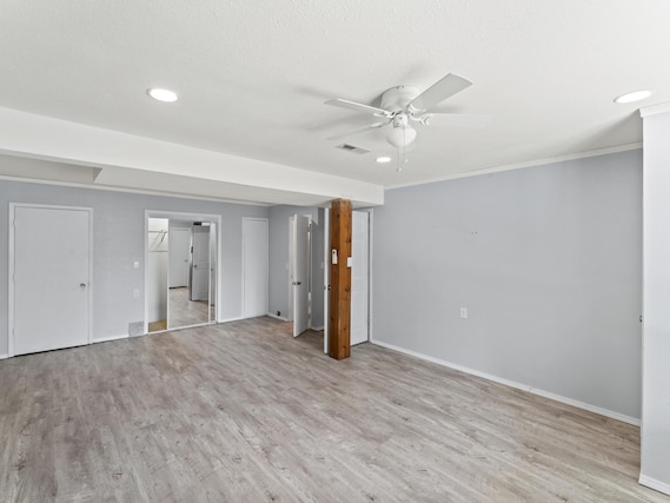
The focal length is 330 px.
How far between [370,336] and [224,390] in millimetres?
2484

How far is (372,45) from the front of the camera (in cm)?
149

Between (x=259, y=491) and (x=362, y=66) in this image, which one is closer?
(x=362, y=66)

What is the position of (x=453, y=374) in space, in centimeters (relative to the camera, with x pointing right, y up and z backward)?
(141, -146, -397)

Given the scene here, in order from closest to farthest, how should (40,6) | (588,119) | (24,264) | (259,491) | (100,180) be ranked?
(40,6), (259,491), (588,119), (100,180), (24,264)

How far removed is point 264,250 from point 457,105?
17.2 ft

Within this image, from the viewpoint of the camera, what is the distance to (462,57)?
1596 millimetres

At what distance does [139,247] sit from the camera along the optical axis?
16.5 ft

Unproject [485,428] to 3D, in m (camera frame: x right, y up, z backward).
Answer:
(1.26, -1.49, -2.81)

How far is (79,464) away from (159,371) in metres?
1.64

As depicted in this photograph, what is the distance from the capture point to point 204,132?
2.59 m

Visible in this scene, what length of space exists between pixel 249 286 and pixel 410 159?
431 cm

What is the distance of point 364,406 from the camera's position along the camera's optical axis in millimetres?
3108

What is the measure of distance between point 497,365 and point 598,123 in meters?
2.57

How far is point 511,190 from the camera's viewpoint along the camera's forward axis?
3677 mm

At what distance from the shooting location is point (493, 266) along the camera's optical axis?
381 centimetres

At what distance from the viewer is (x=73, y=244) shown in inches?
174

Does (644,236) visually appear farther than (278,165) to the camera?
No

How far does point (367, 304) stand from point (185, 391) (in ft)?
9.26

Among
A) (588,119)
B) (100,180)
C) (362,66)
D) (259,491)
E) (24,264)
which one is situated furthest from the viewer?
(24,264)

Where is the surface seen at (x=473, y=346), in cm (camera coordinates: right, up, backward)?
(164, -113, -396)

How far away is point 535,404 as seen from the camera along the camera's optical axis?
10.7ft

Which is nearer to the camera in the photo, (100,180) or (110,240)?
(100,180)
